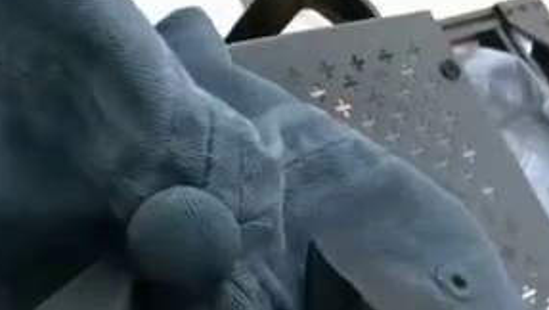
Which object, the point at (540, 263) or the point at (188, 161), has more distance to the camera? Looks like the point at (540, 263).
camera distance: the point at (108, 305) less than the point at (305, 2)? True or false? True
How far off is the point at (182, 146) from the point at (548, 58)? About 54.7 cm.
